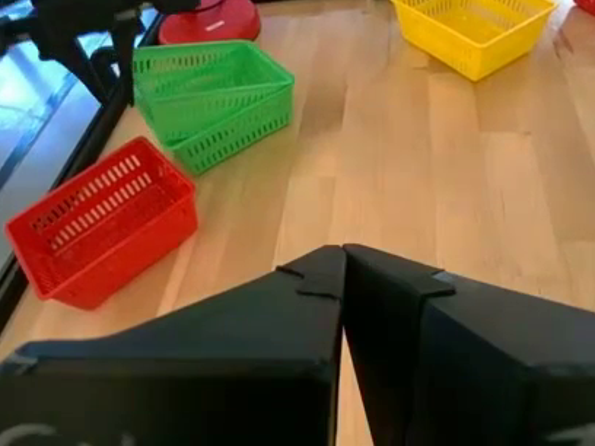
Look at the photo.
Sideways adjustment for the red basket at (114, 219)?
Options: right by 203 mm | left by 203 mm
left by 203 mm
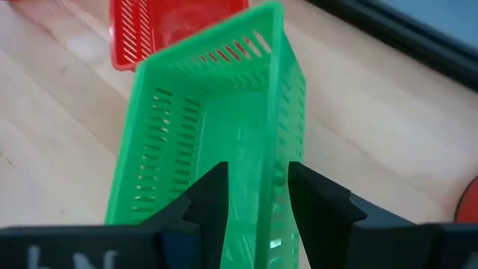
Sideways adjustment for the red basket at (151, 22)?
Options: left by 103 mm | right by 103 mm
left by 103 mm
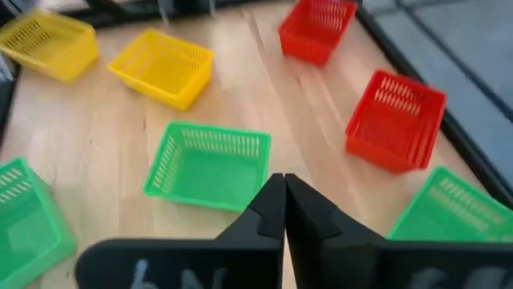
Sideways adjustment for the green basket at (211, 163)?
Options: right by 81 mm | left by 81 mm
left by 81 mm
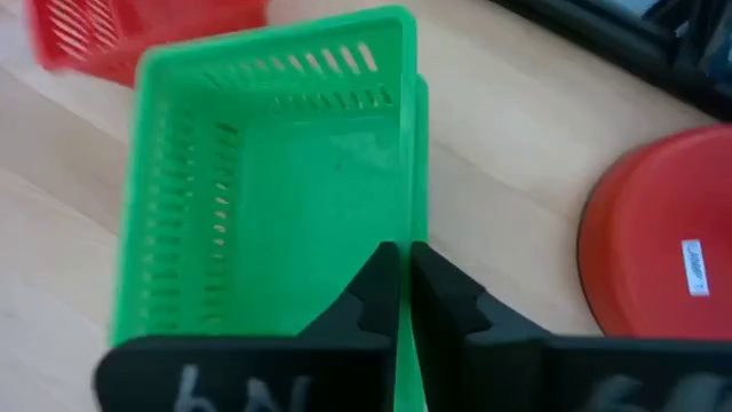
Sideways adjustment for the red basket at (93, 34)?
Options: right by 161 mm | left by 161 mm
left by 161 mm
